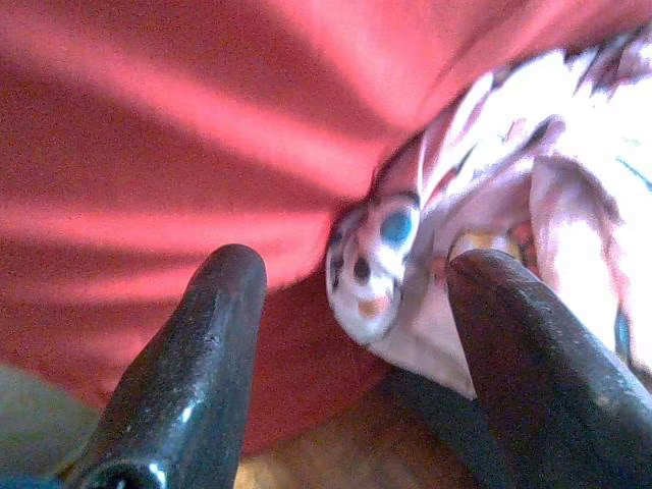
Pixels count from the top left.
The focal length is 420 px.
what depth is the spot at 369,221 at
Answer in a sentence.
It's roughly 33.4 centimetres from the lens.

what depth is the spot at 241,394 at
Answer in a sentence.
It's roughly 7.5 centimetres from the lens.

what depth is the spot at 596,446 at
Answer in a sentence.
It's roughly 5.4 centimetres from the lens.

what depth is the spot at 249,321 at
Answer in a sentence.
It's roughly 8.2 centimetres from the lens.

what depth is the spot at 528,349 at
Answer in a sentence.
It's roughly 6.7 centimetres from the lens.

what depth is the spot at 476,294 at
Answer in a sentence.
It's roughly 8.8 centimetres from the lens.

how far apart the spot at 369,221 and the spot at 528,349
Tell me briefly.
Roughly 27.0 centimetres.

